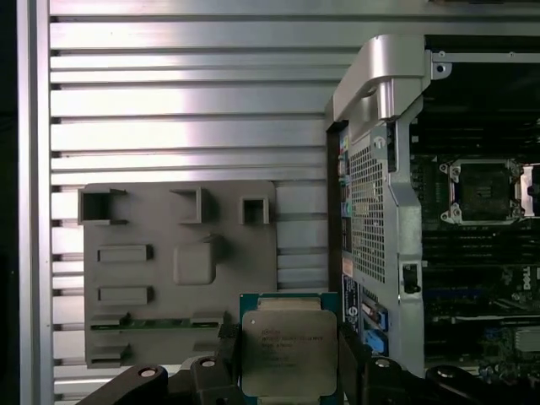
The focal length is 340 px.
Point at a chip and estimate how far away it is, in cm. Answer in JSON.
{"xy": [289, 354], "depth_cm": 14.8}
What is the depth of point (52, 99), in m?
0.387
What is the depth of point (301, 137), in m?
0.397
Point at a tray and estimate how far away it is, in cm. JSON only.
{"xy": [177, 269], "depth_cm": 24.4}
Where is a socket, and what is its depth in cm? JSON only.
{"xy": [482, 190], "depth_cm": 38.0}
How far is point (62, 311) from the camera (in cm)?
38.2
